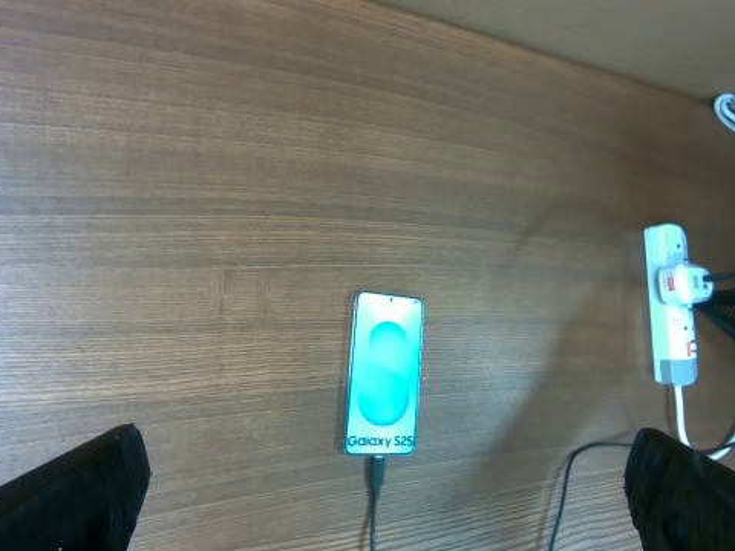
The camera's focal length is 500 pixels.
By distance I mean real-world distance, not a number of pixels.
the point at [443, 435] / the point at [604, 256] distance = 31 cm
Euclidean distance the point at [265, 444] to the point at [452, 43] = 45 cm
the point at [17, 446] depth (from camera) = 35 cm
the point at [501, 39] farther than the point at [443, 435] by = 10 cm
